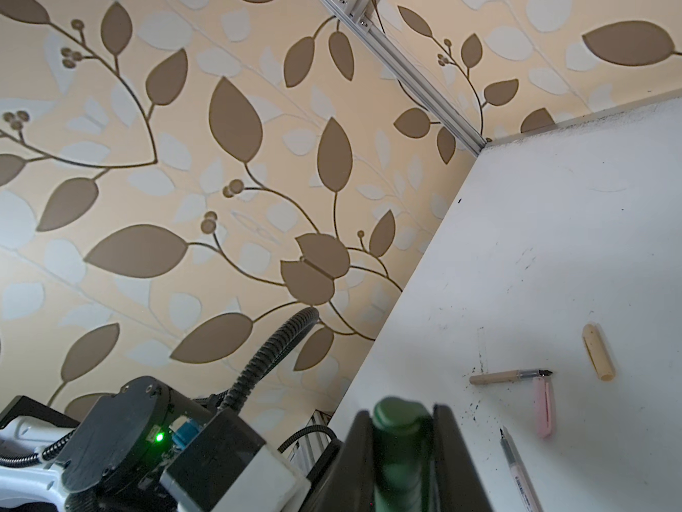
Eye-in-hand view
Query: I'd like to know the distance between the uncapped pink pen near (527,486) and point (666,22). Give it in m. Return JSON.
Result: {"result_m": 0.542}
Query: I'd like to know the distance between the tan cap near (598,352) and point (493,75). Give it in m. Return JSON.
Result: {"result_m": 0.527}
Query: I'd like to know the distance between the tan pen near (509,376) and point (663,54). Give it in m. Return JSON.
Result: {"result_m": 0.459}
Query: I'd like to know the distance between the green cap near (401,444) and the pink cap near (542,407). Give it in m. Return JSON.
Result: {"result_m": 0.361}
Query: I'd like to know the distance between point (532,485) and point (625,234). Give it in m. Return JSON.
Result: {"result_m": 0.285}
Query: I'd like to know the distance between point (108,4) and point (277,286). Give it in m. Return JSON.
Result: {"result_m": 0.562}
